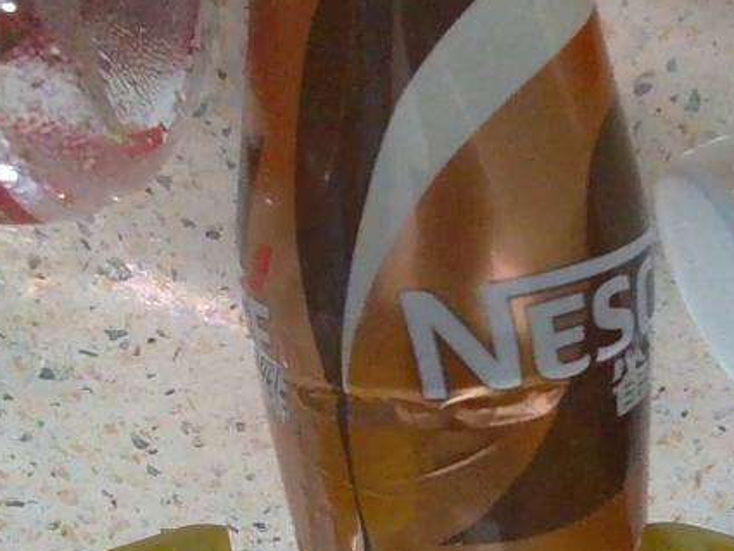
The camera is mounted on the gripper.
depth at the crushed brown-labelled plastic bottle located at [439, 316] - 6.9 cm
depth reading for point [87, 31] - 7.1 cm
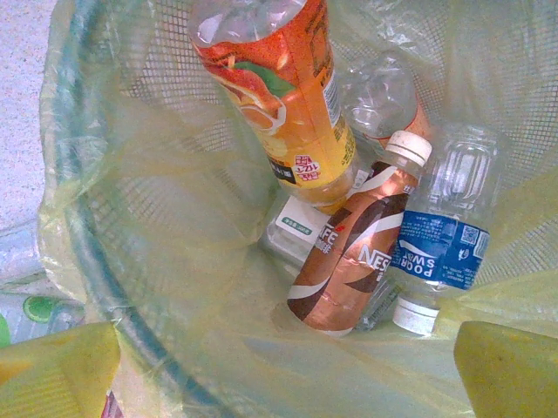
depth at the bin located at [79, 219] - 9.6 cm
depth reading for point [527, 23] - 19.6 cm
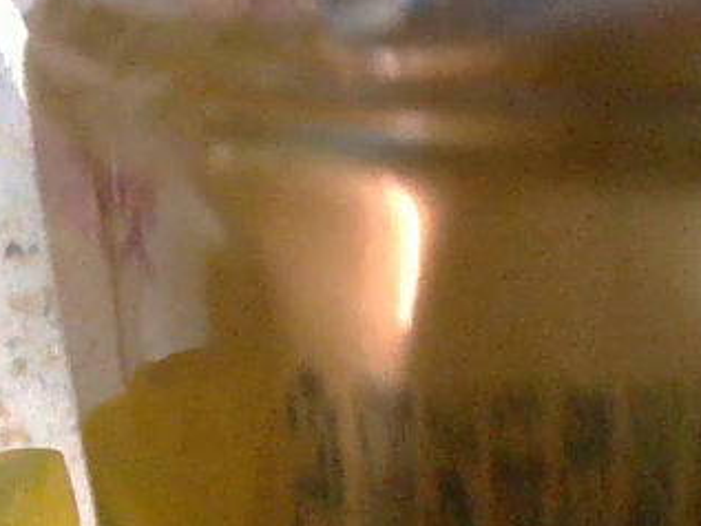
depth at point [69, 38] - 9.4 cm
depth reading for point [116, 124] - 9.1 cm
